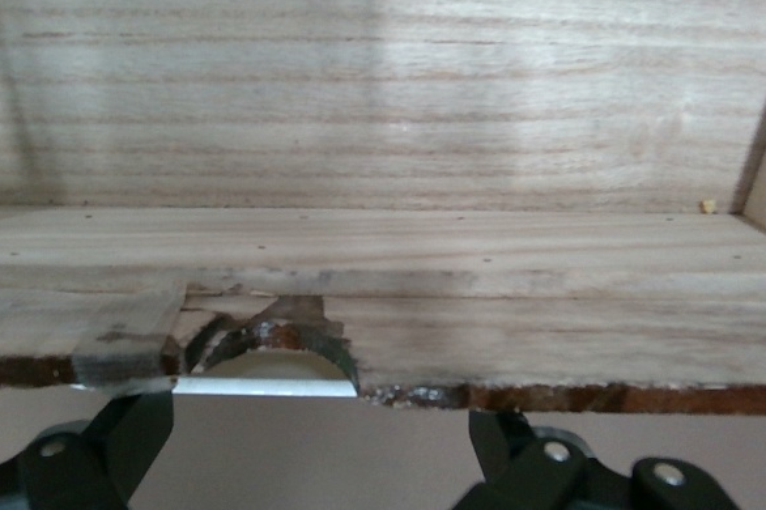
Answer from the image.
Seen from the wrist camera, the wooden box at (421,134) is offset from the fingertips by 3.3 centimetres to the right.
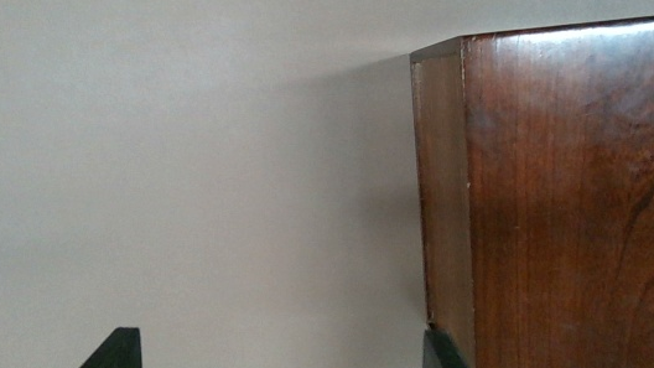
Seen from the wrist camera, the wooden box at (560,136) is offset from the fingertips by 20.0 centimetres to the right.
